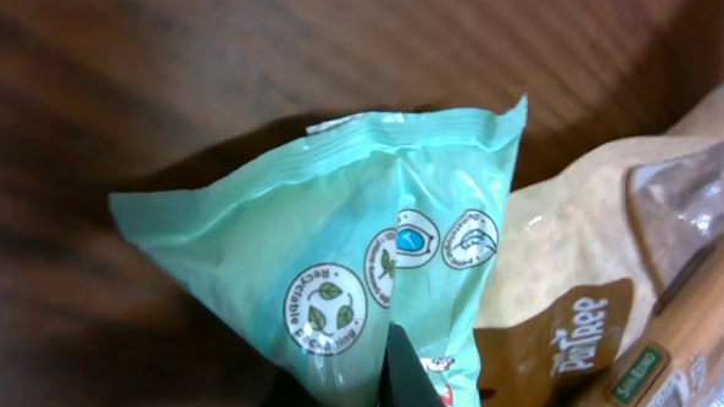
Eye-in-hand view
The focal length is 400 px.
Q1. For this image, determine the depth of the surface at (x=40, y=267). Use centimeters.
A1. Maybe 7.0 centimeters.

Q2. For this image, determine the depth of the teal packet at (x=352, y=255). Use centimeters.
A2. Maybe 7.9 centimeters.

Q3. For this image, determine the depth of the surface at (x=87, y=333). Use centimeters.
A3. Maybe 7.6 centimeters.

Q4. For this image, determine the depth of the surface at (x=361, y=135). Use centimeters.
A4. Maybe 9.1 centimeters.

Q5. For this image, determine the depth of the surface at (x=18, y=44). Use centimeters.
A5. Maybe 6.1 centimeters.

